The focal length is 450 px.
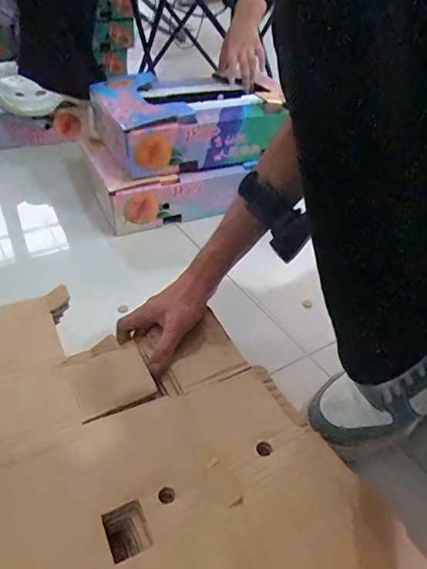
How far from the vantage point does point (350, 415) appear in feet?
1.640

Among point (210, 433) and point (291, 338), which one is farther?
point (291, 338)

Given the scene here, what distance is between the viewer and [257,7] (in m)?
0.951

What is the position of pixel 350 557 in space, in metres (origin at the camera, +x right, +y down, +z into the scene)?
(0.106, 0.212, 0.351)

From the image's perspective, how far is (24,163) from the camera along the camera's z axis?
1.141 meters

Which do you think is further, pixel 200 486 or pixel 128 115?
pixel 128 115

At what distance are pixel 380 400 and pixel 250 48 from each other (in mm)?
766

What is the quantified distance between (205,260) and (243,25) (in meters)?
0.665

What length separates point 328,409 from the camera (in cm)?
50.6

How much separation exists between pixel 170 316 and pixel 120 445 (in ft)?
0.496

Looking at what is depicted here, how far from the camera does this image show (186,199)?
857mm

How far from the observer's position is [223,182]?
870 millimetres

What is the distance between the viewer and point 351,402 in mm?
504

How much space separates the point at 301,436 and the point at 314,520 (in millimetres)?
77

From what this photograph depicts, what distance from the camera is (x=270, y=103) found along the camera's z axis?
2.784 feet

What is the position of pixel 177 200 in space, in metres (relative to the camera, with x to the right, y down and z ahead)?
(-0.067, -0.159, 0.849)

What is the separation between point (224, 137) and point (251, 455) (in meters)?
0.591

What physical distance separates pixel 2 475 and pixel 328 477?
28.4 centimetres

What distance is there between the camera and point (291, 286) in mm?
714

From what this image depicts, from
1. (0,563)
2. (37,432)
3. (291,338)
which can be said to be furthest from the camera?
(291,338)

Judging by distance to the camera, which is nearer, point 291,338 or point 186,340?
point 186,340

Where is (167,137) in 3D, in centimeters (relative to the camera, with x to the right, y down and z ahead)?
(-7.9, -25.2, 77.6)

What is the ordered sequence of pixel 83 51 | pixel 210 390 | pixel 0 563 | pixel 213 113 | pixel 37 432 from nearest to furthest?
pixel 0 563 → pixel 37 432 → pixel 210 390 → pixel 213 113 → pixel 83 51
